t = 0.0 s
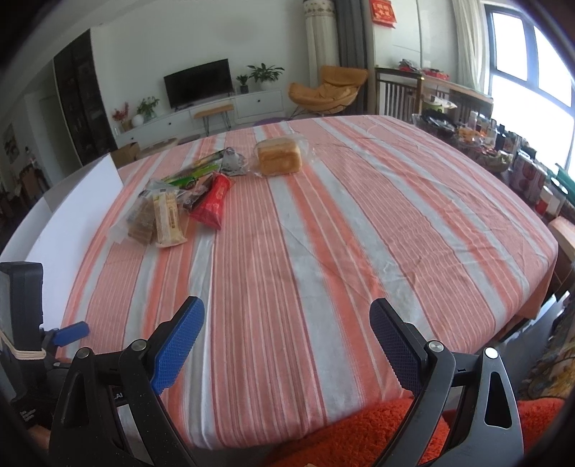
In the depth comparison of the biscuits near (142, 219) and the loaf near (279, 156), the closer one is the biscuits.
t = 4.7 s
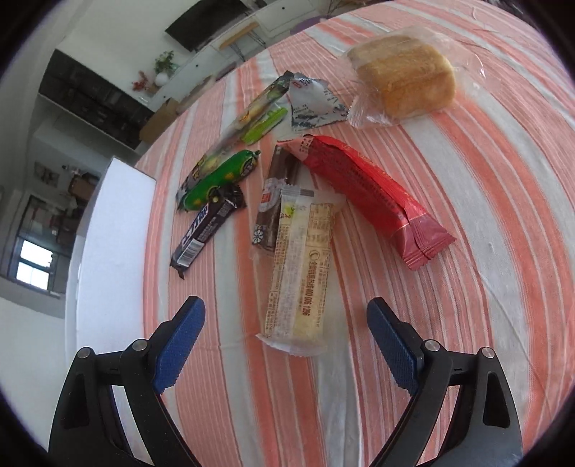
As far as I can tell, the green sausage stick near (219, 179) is 19.8 centimeters from the camera.
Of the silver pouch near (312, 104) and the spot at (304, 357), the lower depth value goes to the spot at (304, 357).
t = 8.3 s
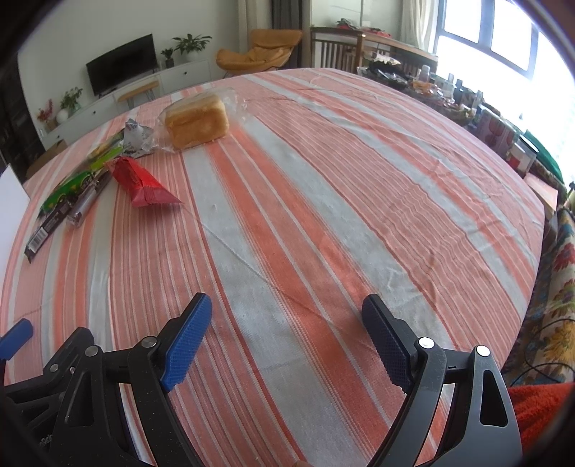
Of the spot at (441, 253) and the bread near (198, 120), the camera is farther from the bread near (198, 120).
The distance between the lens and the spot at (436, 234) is 14.7 centimeters.
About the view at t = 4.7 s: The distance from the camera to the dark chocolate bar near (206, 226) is 18.7 centimeters.
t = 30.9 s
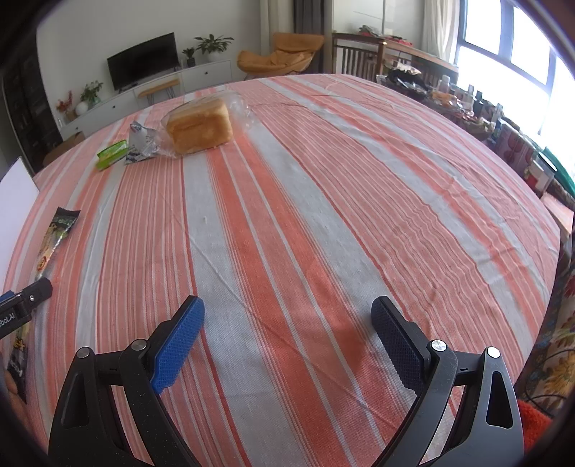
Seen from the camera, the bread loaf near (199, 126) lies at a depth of 20.2 centimeters.
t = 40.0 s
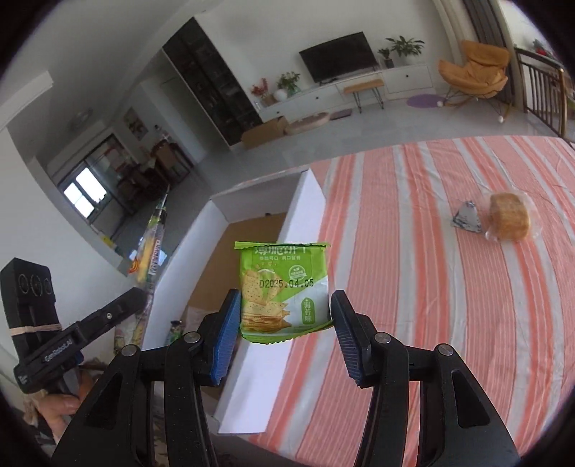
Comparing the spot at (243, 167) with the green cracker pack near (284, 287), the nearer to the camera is the green cracker pack near (284, 287).
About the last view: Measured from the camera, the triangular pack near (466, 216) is 28.7 centimeters away.
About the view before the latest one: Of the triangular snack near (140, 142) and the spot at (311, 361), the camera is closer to the spot at (311, 361).
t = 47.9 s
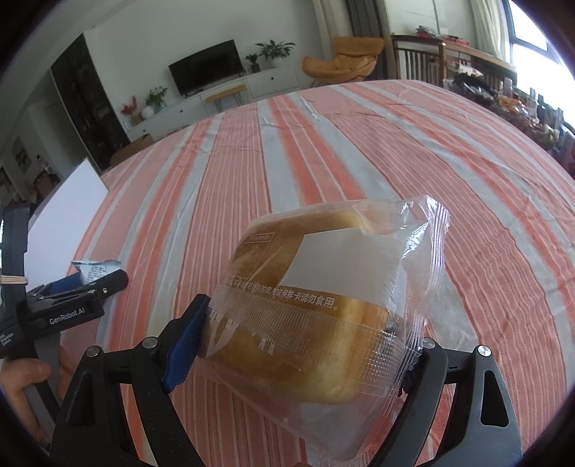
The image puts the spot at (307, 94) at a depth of 44.4 centimeters.
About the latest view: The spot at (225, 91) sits 209.2 centimeters from the camera.
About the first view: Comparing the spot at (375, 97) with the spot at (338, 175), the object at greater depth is the spot at (375, 97).
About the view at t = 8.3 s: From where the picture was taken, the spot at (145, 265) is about 13.4 centimeters away.
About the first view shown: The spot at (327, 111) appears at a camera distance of 179.2 centimeters.
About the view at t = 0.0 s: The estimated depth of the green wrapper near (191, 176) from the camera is 36.5 centimeters.
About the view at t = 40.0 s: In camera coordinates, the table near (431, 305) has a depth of 24.9 centimeters.
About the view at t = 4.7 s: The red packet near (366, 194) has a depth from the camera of 11.0 centimeters.
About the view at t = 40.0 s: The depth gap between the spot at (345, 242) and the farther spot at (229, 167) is 245.3 centimeters.
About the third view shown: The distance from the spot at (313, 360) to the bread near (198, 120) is 24.3 centimeters.
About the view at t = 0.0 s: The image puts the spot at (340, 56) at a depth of 199.0 centimeters.
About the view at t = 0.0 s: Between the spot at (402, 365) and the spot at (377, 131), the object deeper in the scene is the spot at (377, 131).
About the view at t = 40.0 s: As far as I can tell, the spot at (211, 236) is 57.2 centimeters from the camera.
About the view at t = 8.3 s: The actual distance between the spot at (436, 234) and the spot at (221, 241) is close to 16.4 centimeters.
